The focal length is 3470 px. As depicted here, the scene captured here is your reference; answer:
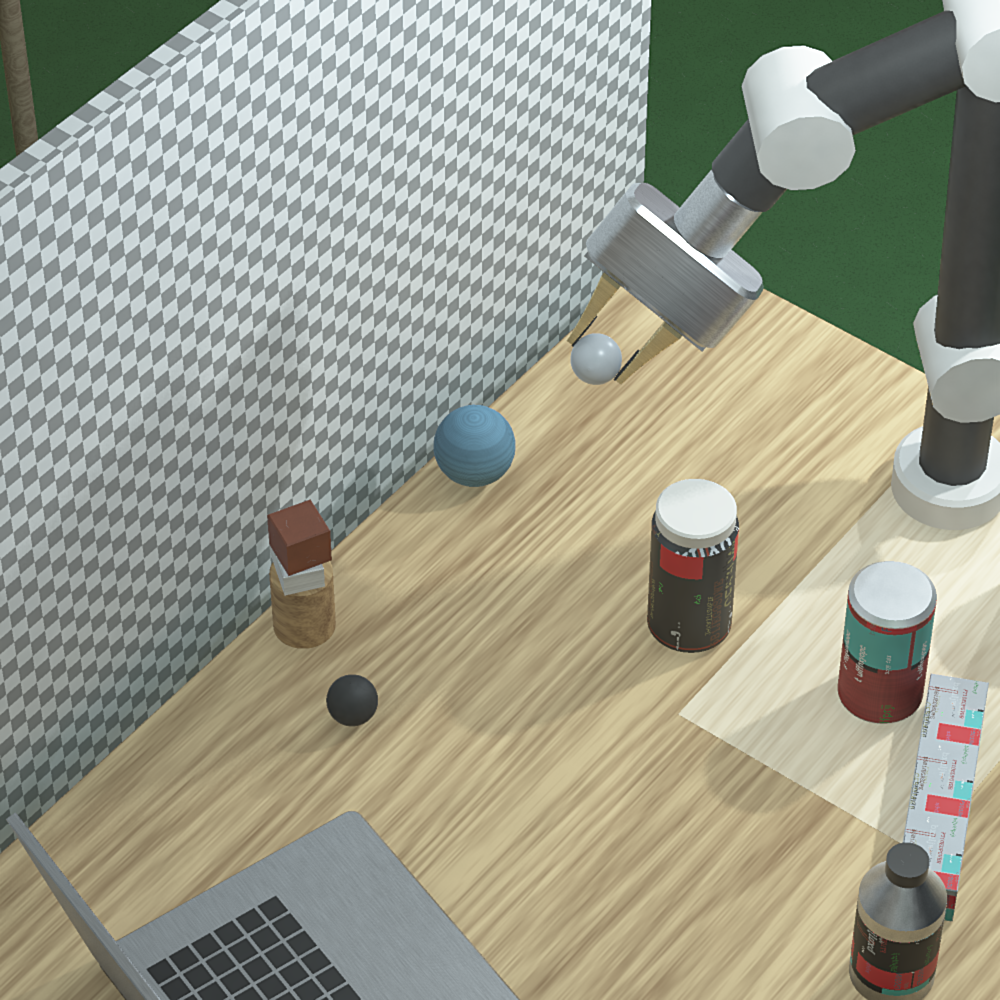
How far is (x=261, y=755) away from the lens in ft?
8.651

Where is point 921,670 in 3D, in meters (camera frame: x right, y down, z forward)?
(0.319, 0.129, 2.623)

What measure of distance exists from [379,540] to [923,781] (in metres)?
0.495

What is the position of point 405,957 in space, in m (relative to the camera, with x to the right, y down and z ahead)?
(-0.068, 0.329, 2.498)

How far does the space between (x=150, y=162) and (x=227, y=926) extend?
560 mm

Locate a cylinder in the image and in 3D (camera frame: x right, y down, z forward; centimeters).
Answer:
[303,612], at (-15.2, 8.7, 267.4)

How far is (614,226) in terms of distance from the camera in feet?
8.503

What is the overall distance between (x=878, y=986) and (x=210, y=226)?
72.1 cm

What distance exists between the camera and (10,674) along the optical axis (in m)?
2.545

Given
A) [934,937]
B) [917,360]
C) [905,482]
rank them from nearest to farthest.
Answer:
[934,937] < [905,482] < [917,360]

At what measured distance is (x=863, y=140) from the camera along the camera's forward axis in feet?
14.218

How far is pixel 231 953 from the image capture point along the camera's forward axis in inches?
98.40

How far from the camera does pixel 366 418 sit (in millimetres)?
2806

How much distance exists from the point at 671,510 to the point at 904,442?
279 millimetres

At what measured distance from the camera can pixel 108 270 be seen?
2.397 m

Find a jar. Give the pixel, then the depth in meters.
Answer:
[692,566], 2.622 meters

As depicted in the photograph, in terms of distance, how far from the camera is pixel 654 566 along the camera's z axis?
2.651 metres

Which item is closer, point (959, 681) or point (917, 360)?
point (959, 681)

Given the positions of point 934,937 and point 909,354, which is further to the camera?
point 909,354
